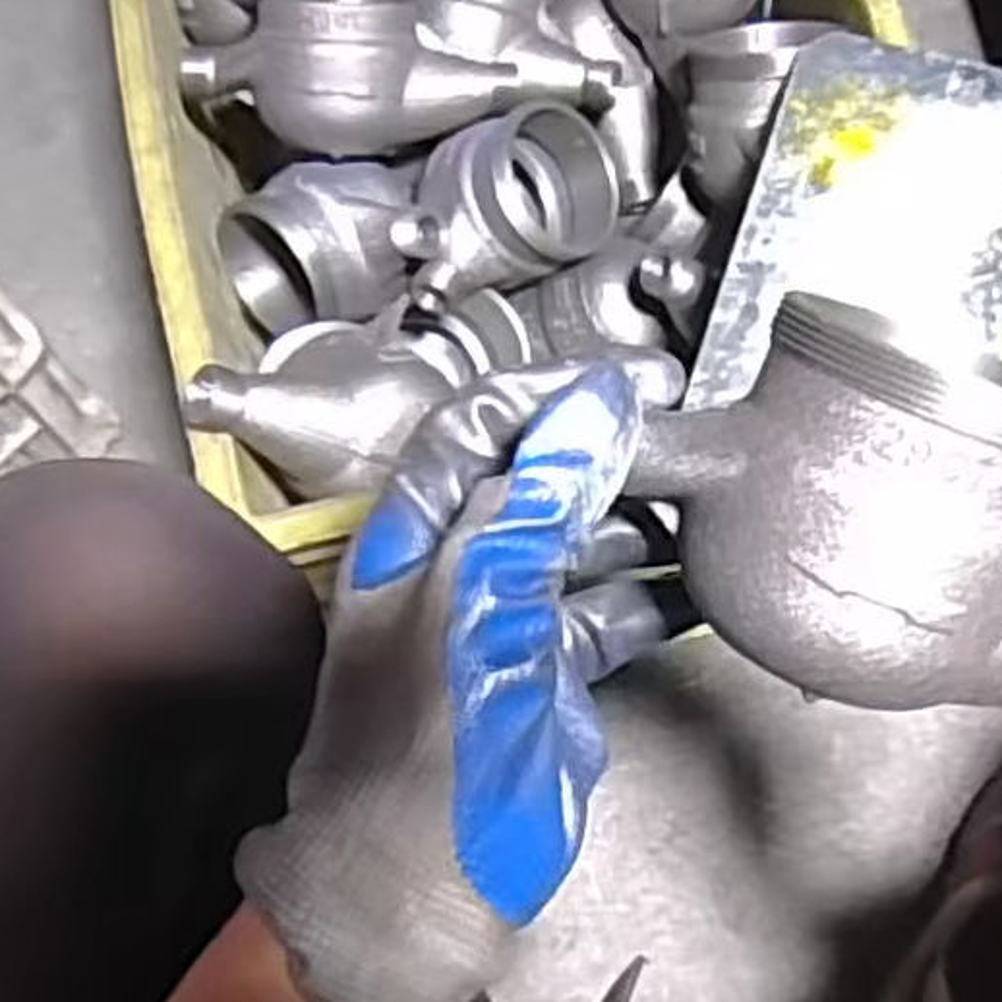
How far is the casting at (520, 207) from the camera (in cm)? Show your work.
Opposite edges: (394, 245), (611, 159)
True size ≈ 12.1 cm
Apparent size = √((611 − 394)² + (245 − 159)²) = 233 px
Focal length ≈ 1320 px
Distance = focal length × true size ÷ apparent size = 1320 × 12.1 ÷ 233 = 68.5 cm
